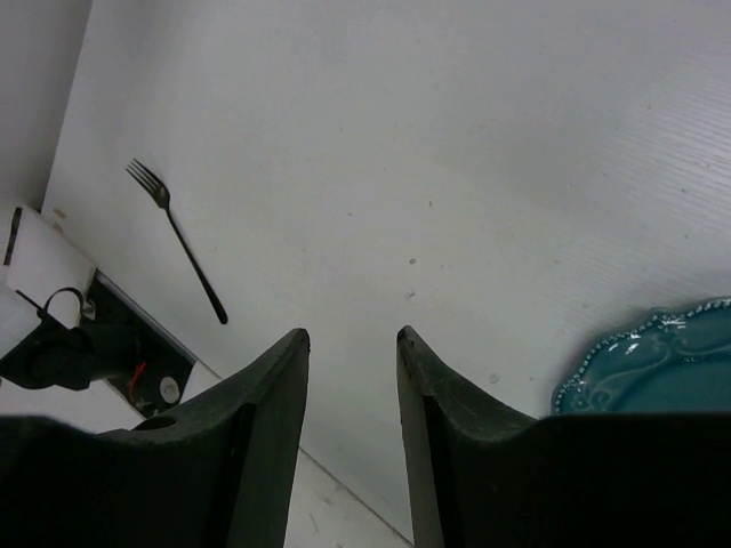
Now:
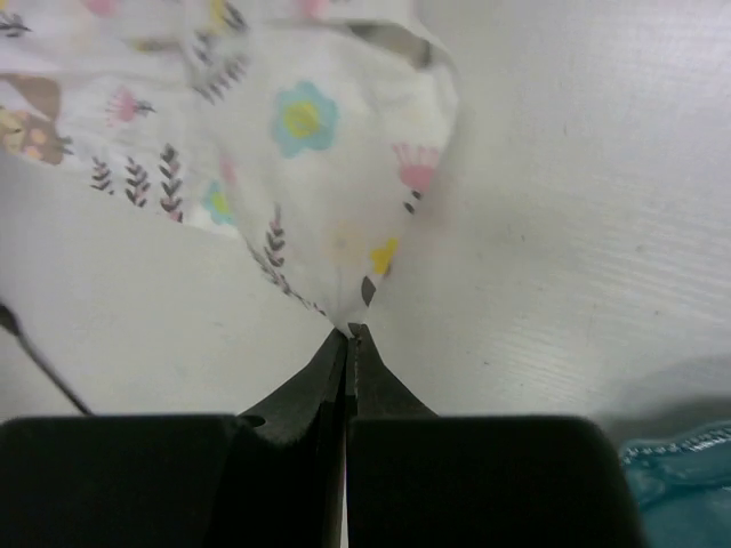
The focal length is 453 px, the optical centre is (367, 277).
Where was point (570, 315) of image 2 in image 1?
[626, 232]
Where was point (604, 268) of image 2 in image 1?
[659, 200]
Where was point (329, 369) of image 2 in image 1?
on the gripper
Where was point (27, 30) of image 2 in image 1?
out of view
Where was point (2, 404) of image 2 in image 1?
[114, 266]
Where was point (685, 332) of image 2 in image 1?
[708, 252]
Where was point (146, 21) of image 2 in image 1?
out of view
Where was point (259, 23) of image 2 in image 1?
out of view
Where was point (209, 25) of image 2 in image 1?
out of view
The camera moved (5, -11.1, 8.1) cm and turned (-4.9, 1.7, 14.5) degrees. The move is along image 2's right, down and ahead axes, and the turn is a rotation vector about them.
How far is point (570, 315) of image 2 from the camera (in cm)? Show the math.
Same point in image 1: (626, 232)
Lens distortion: small
Without the rotation = (626, 232) rotated by (4.9, -1.7, -14.5) degrees = (589, 132)
Disparity in y = 132 - 315 = -183 px
Pixels from centre = 132 - 277 = -145 px
Depth = (focal length × move down - pixels from centre × move ahead) / disparity = (453 × (-11.1) - (-145) × 8.1) / (-183) = (-5028.3 - (-1174.5)) / (-183) = -3853.8 / (-183) = 21.1 cm
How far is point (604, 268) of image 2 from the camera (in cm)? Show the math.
Same point in image 1: (659, 200)
Lens distortion: small
Without the rotation = (659, 200) rotated by (4.9, -1.7, -14.5) degrees = (614, 91)
Disparity in y = 91 - 268 = -177 px
Pixels from centre = 91 - 277 = -186 px
Depth = (focal length × move down - pixels from centre × move ahead) / disparity = (453 × (-11.1) - (-186) × 8.1) / (-177) = (-5028.3 - (-1506.6)) / (-177) = -3521.7 / (-177) = 19.9 cm
